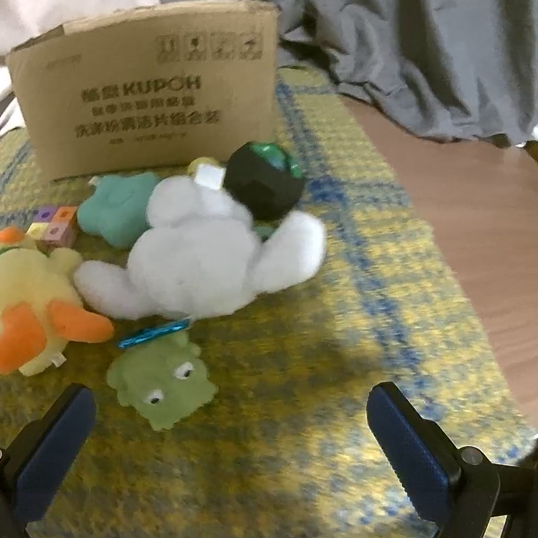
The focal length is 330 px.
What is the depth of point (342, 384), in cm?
18.0
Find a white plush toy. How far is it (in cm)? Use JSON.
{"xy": [199, 262], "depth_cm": 17.1}
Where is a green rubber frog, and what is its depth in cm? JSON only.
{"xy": [161, 375], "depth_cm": 14.4}
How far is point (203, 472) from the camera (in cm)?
15.5
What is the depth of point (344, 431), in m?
0.164
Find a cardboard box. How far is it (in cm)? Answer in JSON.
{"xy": [161, 85], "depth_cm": 23.0}
